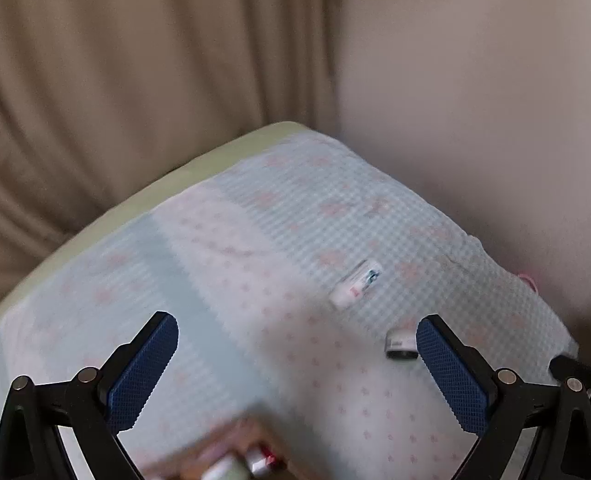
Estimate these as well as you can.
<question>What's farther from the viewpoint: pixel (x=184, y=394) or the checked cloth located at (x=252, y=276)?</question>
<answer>The checked cloth located at (x=252, y=276).</answer>
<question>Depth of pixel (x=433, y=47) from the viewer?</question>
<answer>About 47.8 centimetres.</answer>
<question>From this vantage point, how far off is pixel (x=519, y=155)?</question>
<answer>About 46.3 centimetres.</answer>
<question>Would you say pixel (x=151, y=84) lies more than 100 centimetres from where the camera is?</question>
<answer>No.</answer>
